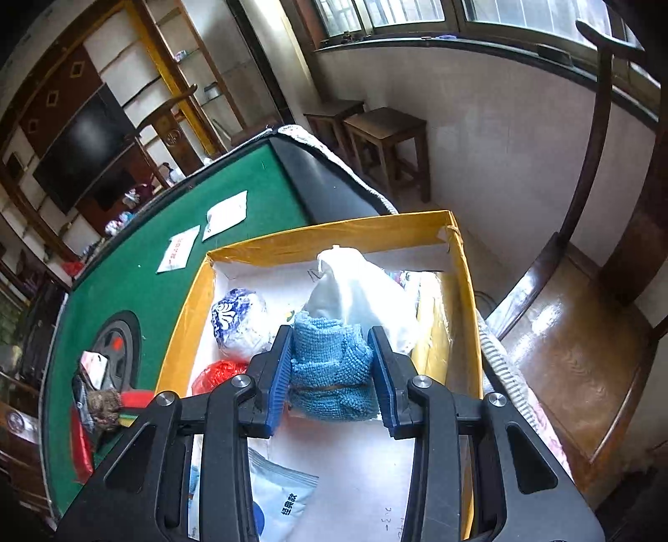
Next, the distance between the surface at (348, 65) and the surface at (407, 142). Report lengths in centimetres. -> approx 64.1 cm
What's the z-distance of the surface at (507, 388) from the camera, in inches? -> It's roughly 4.5 in from the lens.
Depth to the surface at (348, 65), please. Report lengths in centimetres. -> About 114.2 cm.
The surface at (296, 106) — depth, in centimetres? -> The surface at (296, 106) sits about 156.6 cm away.
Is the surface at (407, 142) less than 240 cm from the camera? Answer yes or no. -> yes
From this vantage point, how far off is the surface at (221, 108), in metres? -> The camera is 1.632 m from the surface at (221, 108).
